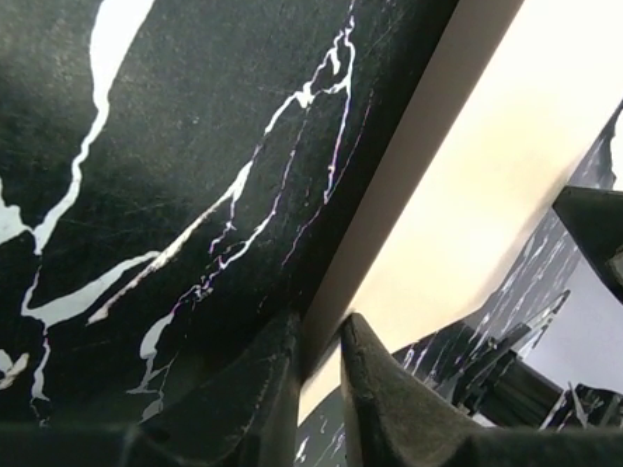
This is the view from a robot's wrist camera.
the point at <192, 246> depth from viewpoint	10.5 cm
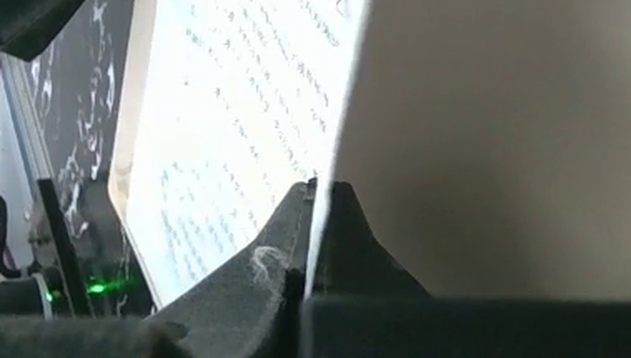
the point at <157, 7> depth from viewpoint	27.3 cm
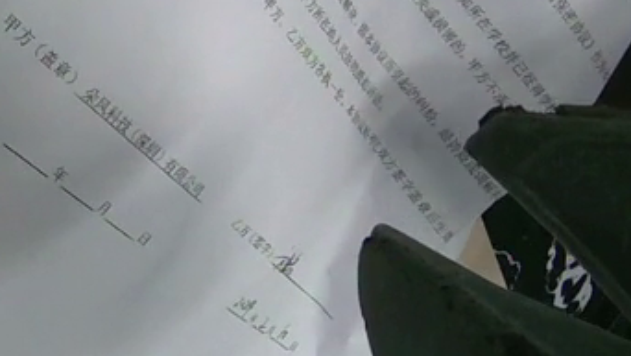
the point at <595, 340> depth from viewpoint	9.6 cm
